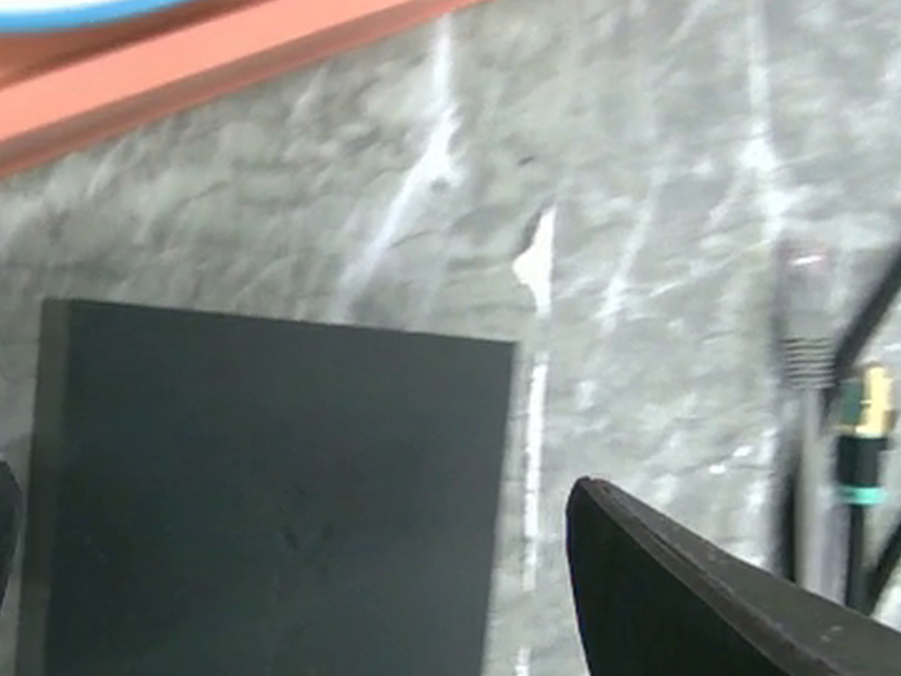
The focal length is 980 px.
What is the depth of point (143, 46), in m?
0.161
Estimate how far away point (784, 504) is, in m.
0.300
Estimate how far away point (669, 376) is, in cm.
27.4
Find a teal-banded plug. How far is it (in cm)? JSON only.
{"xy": [867, 416], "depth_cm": 29.9}
